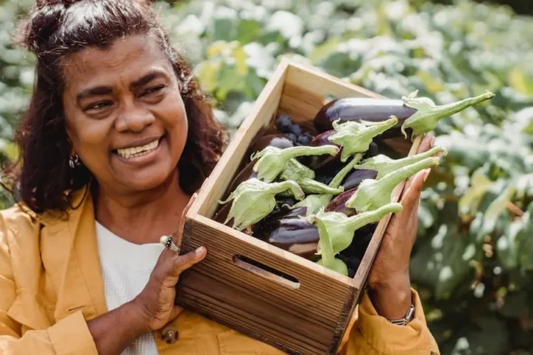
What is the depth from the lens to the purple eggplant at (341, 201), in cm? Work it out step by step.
Opposite edges: (325, 210), (355, 210)
True size across the view ≈ 7.0 cm
Size in the image = 355 - 325 = 30 px
Focal length ≈ 820 px
Depth = focal length · true size / size in the image = 820 · 7.0 / 30 = 191.3 cm
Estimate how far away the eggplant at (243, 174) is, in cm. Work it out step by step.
Opposite edges: (256, 161), (228, 190)
True size across the view ≈ 9.8 cm
Size in the image = √((256 - 228)² + (190 - 161)²) = 40 px
Depth = focal length · true size / size in the image = 820 · 9.8 / 40 = 200.9 cm
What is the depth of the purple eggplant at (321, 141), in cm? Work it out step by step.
Opposite edges: (333, 129), (311, 168)
True size across the view ≈ 11.2 cm
Size in the image = √((333 - 311)² + (168 - 129)²) = 45 px
Depth = focal length · true size / size in the image = 820 · 11.2 / 45 = 204.1 cm
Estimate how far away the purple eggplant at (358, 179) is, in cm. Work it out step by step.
Opposite edges: (343, 186), (375, 171)
True size across the view ≈ 8.7 cm
Size in the image = √((375 - 343)² + (186 - 171)²) = 35 px
Depth = focal length · true size / size in the image = 820 · 8.7 / 35 = 203.8 cm
